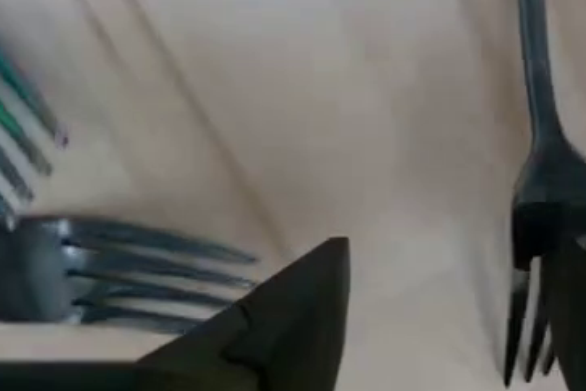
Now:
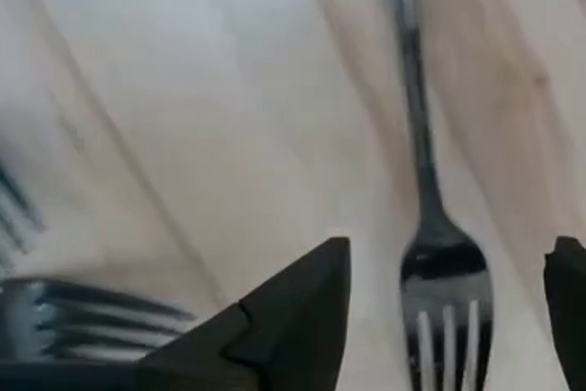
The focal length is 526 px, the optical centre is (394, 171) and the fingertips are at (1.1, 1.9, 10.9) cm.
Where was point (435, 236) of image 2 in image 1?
[550, 168]
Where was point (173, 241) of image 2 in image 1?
[226, 173]
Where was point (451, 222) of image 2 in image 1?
[570, 147]
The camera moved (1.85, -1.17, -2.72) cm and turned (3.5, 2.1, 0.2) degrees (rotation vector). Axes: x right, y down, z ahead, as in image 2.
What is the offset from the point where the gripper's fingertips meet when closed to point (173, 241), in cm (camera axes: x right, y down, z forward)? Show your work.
Match in image 1: (226, 173)
Lens distortion: small
Corrected for the turn = (226, 173) rotated by (-3.5, -2.1, -0.2) degrees = (204, 206)
Parallax in y = 206 - 241 = -35 px
Pixels from centre = 206 - 171 = 35 px
Depth = (focal length · move down - pixels from centre · move ahead) / parallax = (526 · (-1.17) - 35 · (-2.72)) / (-35) = (-615.42 - (-95.2)) / (-35) = -520.22 / (-35) = 14.9 cm
Right of the camera = (x - centre x) · depth / focal length = (173 - 394) · 14.9 / 526 = -6.3 cm
Down from the camera = (y - centre y) · depth / focal length = (241 - 171) · 14.9 / 526 = 2.0 cm
From the fingertips = (right, down, depth) - fingertips = (-6.3, 2.0, 14.9) - (1.1, 1.9, 10.9) = (-7.4, 0.1, 4.0) cm
Is that point where the fingertips would close? no
